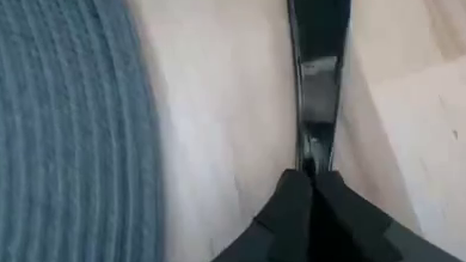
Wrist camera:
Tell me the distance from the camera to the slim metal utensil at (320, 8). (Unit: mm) about 112 mm
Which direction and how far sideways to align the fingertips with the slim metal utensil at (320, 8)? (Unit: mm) right by 3 mm
